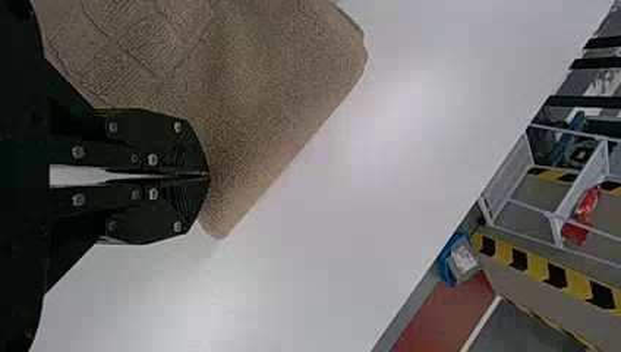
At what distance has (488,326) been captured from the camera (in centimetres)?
258.2

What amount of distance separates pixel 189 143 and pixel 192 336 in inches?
7.60

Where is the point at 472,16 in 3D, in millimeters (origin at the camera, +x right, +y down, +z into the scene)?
(188, -189, 377)

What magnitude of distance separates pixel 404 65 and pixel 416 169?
0.123 meters

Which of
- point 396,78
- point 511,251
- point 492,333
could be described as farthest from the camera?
point 492,333

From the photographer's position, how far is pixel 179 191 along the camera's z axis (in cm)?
16.7

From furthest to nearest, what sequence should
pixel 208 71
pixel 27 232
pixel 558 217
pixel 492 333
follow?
pixel 492 333 → pixel 558 217 → pixel 208 71 → pixel 27 232

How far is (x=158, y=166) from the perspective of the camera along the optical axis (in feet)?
0.509

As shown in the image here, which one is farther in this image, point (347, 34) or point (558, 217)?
point (558, 217)

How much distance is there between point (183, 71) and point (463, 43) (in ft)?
1.086

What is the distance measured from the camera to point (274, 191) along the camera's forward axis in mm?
288

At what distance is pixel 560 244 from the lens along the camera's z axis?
1672 millimetres

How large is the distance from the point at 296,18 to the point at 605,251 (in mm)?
2127

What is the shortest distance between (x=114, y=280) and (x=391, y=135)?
0.287 metres

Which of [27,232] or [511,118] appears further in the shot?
[511,118]

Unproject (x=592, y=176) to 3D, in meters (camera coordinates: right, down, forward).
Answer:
(1.442, 0.011, 1.639)

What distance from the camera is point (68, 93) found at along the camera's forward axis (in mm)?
118

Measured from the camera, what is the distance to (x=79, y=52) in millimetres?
173

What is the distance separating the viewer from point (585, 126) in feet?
7.192

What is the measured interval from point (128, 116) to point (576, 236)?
203.9cm

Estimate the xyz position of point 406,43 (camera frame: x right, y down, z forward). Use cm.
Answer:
(9.5, -13.7, 33.1)

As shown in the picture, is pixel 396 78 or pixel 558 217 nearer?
pixel 396 78

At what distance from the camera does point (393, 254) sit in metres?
0.400
